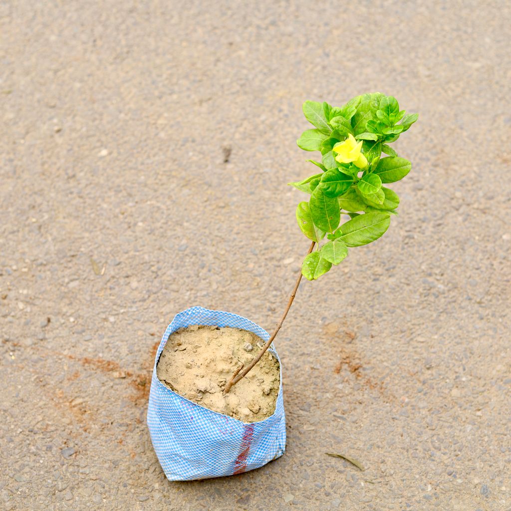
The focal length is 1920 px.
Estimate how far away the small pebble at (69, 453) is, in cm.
243.3
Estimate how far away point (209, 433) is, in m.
2.351
